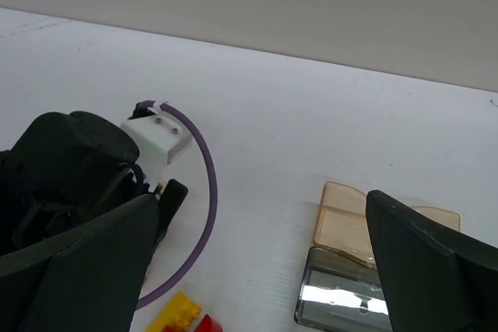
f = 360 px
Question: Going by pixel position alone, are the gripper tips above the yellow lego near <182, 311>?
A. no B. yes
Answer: B

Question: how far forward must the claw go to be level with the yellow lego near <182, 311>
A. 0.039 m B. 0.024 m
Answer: A

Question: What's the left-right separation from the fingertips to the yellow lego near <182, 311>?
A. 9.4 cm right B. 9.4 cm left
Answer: B

